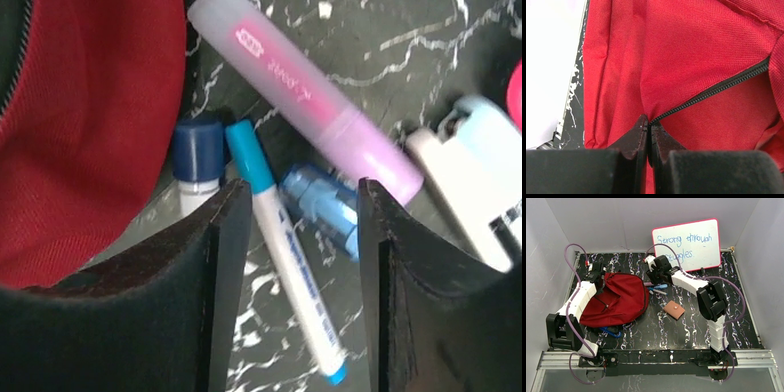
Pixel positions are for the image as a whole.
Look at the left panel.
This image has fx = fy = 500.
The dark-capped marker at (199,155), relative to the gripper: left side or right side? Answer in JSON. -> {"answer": "left"}
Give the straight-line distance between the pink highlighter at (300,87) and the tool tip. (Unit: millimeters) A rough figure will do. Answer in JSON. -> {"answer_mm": 61}
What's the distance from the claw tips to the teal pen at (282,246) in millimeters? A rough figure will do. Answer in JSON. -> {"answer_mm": 71}
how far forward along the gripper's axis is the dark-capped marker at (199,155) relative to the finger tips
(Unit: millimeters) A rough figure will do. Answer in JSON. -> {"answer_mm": 36}
